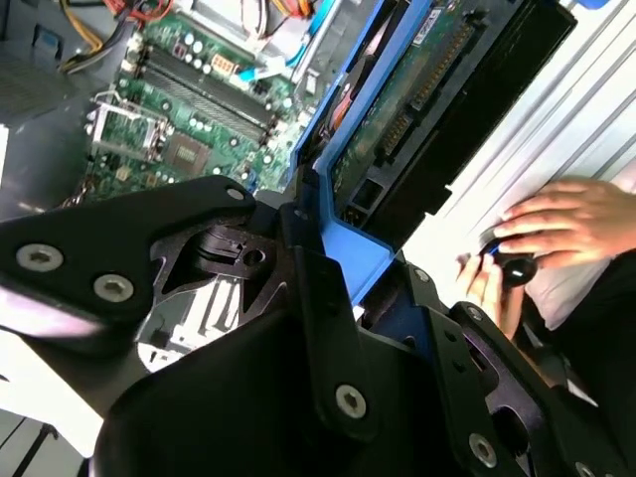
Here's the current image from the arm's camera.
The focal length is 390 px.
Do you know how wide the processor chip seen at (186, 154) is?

4.1 cm

